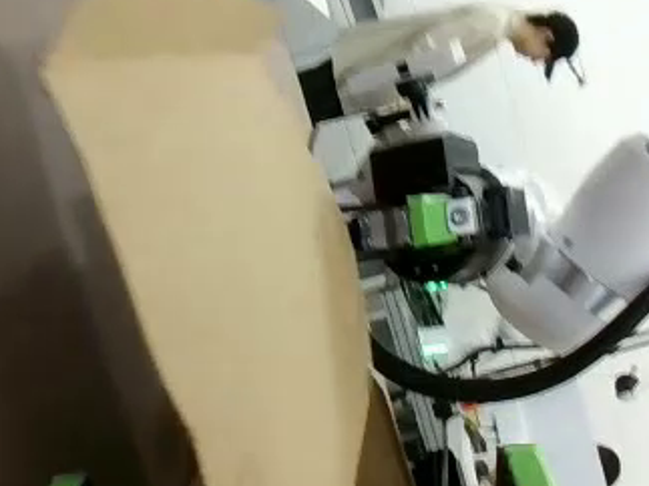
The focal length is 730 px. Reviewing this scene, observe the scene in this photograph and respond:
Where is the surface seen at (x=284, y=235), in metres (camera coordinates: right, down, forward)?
(-0.014, -0.002, 0.253)

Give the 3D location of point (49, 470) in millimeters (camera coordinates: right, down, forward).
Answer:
(-96, 79, 233)

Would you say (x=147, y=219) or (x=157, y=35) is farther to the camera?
(x=157, y=35)

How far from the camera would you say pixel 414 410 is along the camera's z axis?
8.041 ft

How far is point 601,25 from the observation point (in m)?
3.746

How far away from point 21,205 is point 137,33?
13.0 cm

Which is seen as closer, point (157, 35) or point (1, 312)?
point (157, 35)

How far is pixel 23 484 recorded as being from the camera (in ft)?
0.709

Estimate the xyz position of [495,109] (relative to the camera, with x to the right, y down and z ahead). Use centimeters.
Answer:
(96.1, -75.1, 397.9)

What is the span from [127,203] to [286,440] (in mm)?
89

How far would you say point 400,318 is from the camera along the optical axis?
2.384 metres

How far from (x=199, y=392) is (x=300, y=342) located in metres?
0.096

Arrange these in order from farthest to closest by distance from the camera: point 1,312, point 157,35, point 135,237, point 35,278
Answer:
point 35,278 > point 1,312 > point 157,35 > point 135,237

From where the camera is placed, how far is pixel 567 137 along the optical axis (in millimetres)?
3935

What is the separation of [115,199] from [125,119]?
2.3 centimetres

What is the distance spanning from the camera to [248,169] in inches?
9.21

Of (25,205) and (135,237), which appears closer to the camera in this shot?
(135,237)

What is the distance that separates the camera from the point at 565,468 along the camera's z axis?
2.407 metres

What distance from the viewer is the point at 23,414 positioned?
0.228 m

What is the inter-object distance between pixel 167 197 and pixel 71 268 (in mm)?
147

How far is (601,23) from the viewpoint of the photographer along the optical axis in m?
3.743

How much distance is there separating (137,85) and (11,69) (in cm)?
14.8

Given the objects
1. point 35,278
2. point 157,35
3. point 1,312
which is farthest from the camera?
point 35,278
